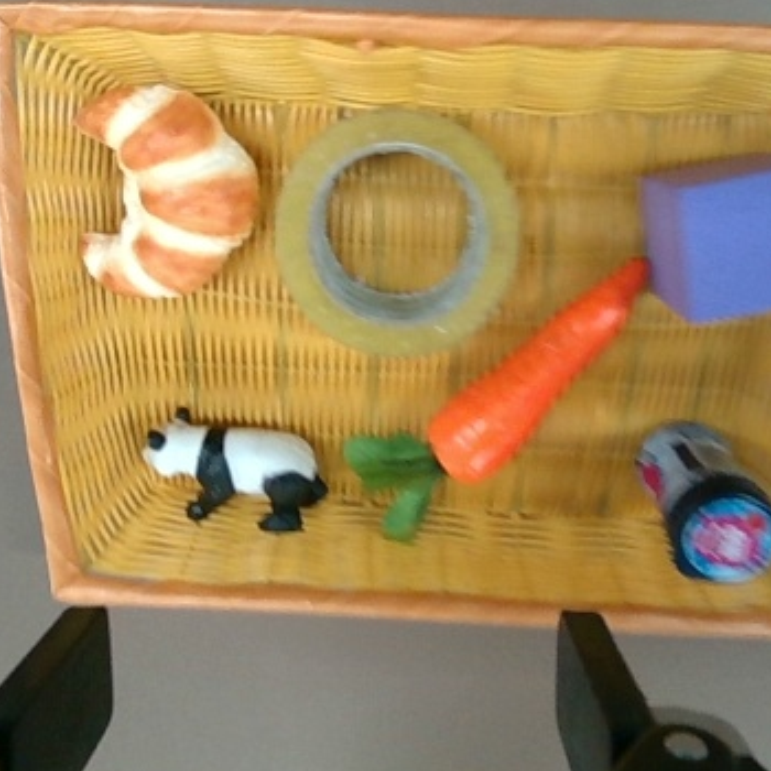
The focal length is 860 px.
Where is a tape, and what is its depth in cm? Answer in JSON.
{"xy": [371, 320], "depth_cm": 39.3}
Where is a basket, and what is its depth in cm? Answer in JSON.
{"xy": [587, 106], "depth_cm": 40.1}
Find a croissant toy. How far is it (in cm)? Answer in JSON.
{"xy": [190, 181], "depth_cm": 37.7}
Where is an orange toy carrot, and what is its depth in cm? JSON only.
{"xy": [494, 415], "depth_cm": 41.4}
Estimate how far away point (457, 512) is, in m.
0.466
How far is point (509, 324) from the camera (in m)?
0.442
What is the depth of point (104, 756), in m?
0.536
